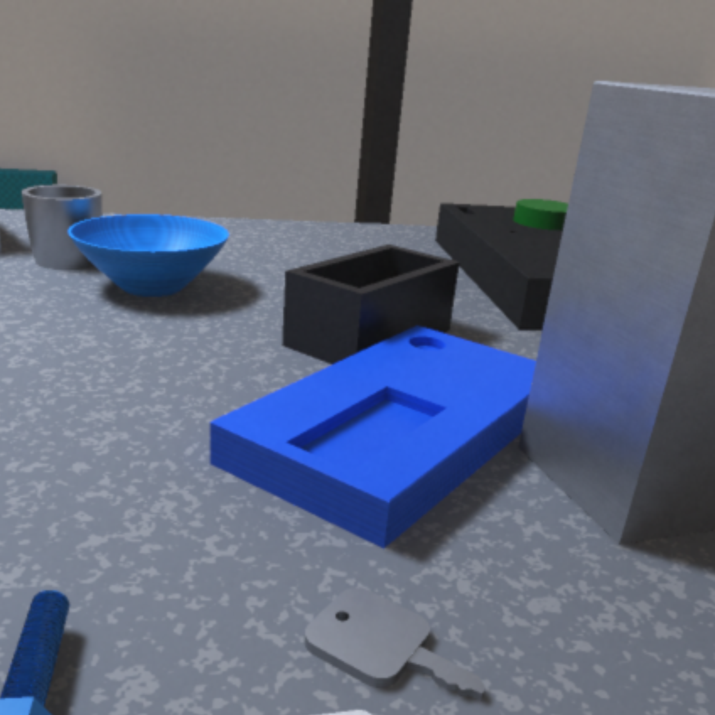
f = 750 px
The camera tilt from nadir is 68 degrees.
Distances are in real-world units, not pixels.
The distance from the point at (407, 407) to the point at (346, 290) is 7.6 centimeters.
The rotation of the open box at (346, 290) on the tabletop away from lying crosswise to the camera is 53 degrees.
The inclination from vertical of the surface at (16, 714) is 90 degrees.
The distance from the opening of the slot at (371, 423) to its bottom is 0.6 centimeters.
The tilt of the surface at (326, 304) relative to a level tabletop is 90 degrees.
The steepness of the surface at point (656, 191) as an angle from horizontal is 90 degrees.
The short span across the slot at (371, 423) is 2.9 centimeters.
